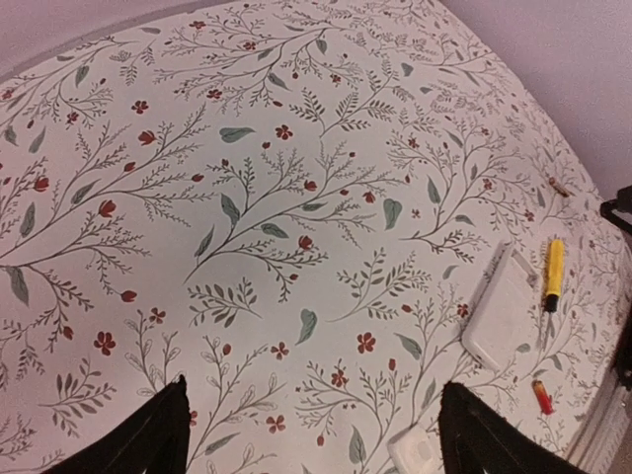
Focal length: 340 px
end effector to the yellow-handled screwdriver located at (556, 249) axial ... 9.4 in
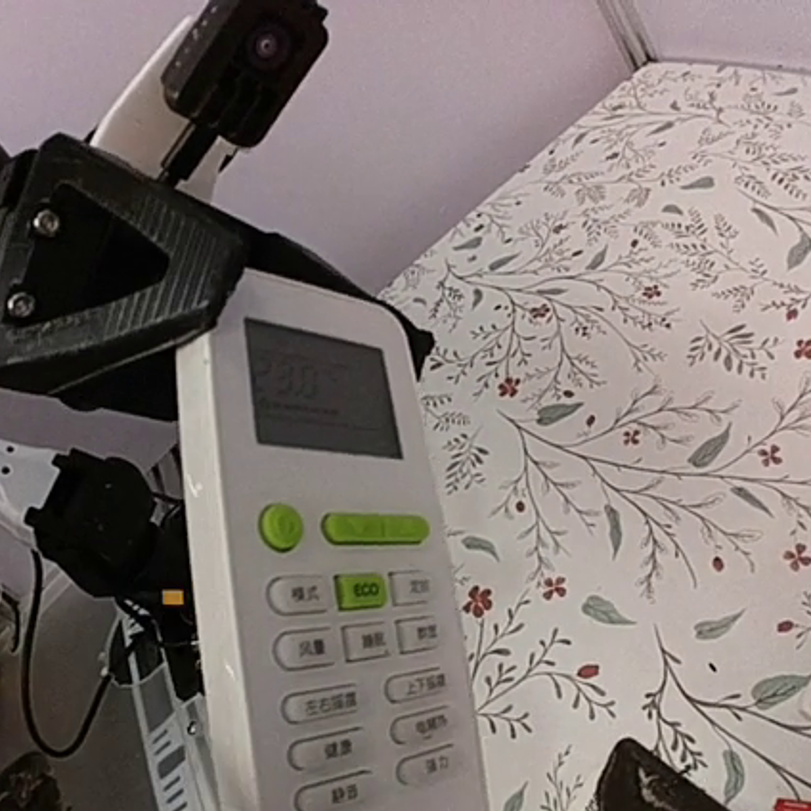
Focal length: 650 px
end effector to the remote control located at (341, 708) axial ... 0.6 in
